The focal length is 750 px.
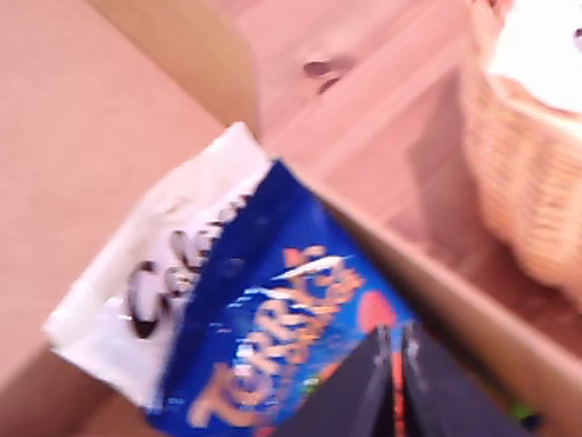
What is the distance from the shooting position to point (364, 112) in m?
0.434

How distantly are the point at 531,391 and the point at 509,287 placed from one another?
0.064 meters

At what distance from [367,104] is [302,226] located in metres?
0.158

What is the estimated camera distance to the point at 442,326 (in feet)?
1.087

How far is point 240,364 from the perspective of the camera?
288 millimetres

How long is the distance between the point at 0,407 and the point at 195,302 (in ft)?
0.305

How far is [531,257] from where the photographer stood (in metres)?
0.334

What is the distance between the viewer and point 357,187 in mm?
406

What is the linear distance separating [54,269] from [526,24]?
212mm

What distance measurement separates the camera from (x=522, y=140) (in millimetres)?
289

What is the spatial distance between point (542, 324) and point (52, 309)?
214 millimetres

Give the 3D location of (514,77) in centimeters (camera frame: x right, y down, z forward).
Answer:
(8.3, -5.2, 27.2)

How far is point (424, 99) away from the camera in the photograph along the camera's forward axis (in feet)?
1.412

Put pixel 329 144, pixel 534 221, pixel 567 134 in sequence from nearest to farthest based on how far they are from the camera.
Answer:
pixel 567 134 < pixel 534 221 < pixel 329 144

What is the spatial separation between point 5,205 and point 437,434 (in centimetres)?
27.3

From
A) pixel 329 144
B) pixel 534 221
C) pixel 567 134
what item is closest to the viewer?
pixel 567 134

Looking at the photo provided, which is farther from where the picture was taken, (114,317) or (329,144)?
(329,144)

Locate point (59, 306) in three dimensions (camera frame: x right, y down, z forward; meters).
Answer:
(-0.089, 0.034, 0.308)

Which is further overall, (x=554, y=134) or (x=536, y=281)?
(x=536, y=281)

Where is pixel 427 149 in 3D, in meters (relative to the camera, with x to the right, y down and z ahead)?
(0.076, -0.038, 0.411)

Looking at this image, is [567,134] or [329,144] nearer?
[567,134]

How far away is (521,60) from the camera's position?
274mm

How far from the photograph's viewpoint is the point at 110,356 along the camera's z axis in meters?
0.310
